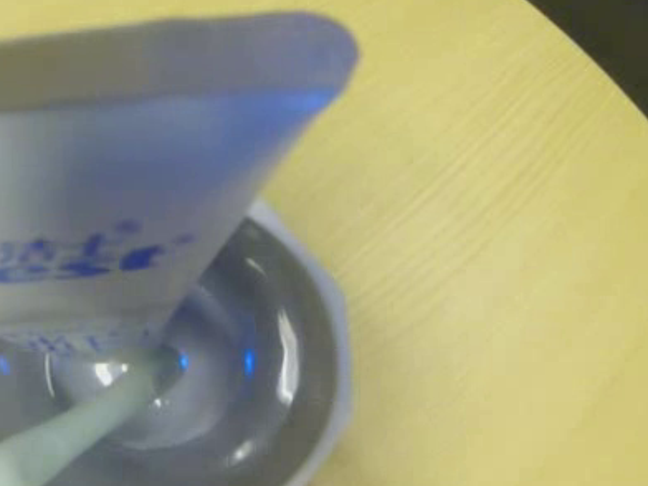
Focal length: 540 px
### Of the two, pixel (534, 53) and pixel (371, 428), which one is farther back?
Pixel (534, 53).

### Of the two, pixel (192, 2) and pixel (476, 61), which one is farther back?
Pixel (476, 61).

### Of the two, pixel (419, 395) and pixel (508, 139), which one is farther back?
Pixel (508, 139).

### What's the distance to pixel (366, 271) from the camera position?
About 20.6 cm.

### What is the true 3D distance from the bare wooden table located at (546, 295) to pixel (371, 428)?
About 10.6 cm.

### Judge whether the bare wooden table located at (546, 295) lies more than 10 cm away from the camera. Yes or no?
Yes.

### Any idea how far pixel (192, 2) is from pixel (508, 139)?
About 17.3 cm.

